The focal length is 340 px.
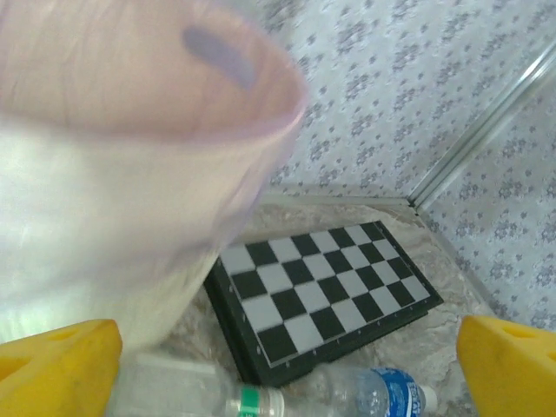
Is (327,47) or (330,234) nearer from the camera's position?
(327,47)

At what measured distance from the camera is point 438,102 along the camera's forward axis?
0.64 m

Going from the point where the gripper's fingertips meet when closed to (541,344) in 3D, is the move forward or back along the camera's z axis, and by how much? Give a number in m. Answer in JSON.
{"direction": "back", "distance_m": 0.022}

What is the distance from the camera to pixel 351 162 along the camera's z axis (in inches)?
26.85

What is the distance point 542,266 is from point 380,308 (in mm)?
405

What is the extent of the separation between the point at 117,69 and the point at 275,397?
1.210 feet

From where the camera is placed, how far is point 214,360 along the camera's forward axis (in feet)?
1.27

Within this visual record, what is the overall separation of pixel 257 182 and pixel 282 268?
0.28 meters

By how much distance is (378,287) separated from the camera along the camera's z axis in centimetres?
51.7

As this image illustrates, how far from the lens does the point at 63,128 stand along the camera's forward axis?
0.36 meters

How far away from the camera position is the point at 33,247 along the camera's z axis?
0.495 feet

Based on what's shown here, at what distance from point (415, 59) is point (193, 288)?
0.49 metres

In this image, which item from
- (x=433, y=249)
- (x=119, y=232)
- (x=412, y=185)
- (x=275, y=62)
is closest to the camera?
(x=119, y=232)

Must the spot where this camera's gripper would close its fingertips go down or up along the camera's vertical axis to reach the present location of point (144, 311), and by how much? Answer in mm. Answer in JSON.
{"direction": "down", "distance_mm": 44}

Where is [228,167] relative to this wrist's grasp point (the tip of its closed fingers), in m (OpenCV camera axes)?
(-0.029, -0.056, 0.080)

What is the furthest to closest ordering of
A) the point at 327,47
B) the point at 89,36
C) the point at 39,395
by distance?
the point at 327,47, the point at 89,36, the point at 39,395

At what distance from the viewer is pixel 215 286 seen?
421mm

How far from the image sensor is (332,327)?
433 mm

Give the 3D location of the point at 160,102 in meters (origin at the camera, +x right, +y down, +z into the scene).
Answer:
(-0.130, -0.114, 0.362)

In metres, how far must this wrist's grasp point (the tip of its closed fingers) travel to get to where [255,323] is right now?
0.32

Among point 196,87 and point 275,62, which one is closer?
point 275,62

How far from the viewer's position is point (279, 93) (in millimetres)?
267

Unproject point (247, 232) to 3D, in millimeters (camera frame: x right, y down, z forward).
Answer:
(-56, 37, 545)

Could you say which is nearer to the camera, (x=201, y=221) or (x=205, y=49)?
(x=201, y=221)

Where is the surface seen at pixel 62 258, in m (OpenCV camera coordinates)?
(-0.105, 0.024, 0.162)

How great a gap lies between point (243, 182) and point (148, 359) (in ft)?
0.70

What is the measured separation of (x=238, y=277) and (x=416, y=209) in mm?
608
